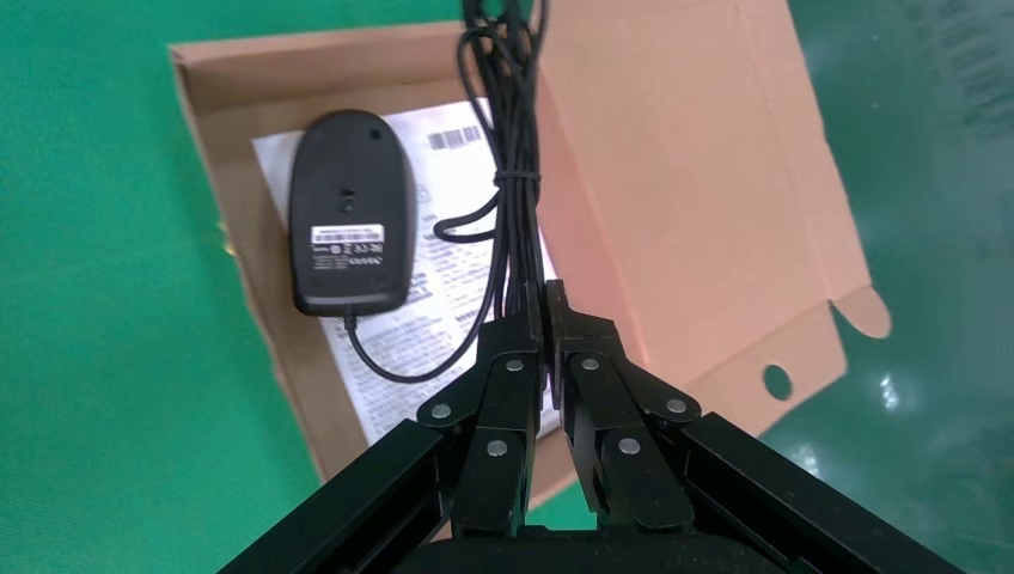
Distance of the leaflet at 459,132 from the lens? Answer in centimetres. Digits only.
32.6
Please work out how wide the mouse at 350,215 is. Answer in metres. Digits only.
0.063
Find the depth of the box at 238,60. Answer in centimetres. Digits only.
22.5
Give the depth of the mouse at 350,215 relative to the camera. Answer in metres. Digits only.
0.261
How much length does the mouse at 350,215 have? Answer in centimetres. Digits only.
10.7
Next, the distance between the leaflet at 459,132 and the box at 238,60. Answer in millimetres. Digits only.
133
